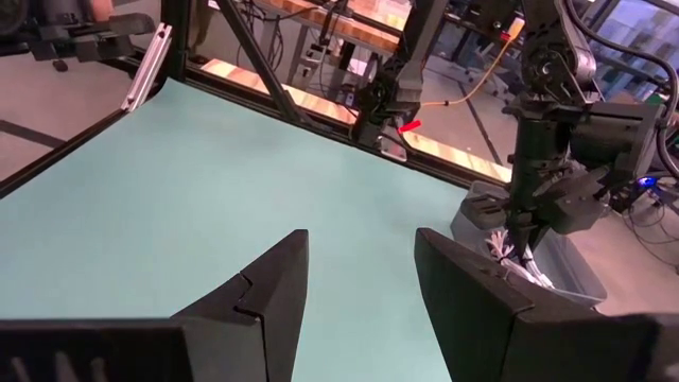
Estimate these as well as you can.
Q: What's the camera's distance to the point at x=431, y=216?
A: 0.558m
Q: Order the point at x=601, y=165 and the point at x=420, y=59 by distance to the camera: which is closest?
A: The point at x=601, y=165
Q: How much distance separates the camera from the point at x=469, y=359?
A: 0.075m
